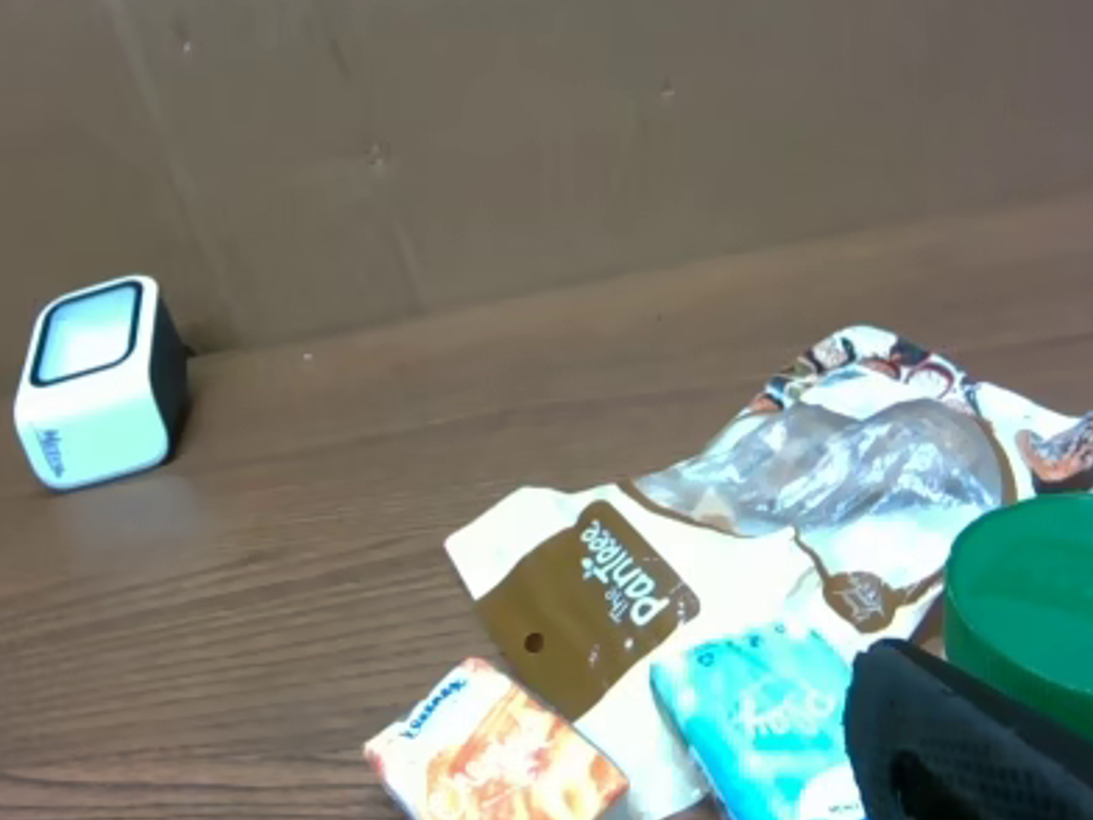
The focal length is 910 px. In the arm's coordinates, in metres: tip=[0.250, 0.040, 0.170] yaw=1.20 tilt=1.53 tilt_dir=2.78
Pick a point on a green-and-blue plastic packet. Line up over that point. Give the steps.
Green-and-blue plastic packet: pixel (751, 693)
Spot straight below the gripper: below the picture
Error right in the picture ≈ 0.054 m
Error up in the picture ≈ 0.113 m
Picture right, in the arm's axes = (cos(yaw), sin(yaw)) = (cos(1.20), sin(1.20)) = (0.362, 0.932)
Picture up, in the arm's axes = (-sin(yaw), cos(yaw)) = (-0.932, 0.362)
Move = error right · picture right + error up · picture up = 0.054 · (0.362, 0.932) + 0.113 · (-0.932, 0.362) = (-0.086, 0.091) m
Target = tip + move = (0.250, 0.040) + (-0.086, 0.091) = (0.164, 0.131) m
Length of the move = √((-0.086)² + 0.091²) = 0.125 m
Lined up before the move (within 0.02 m)? 0.125 ≥ 0.02, so no
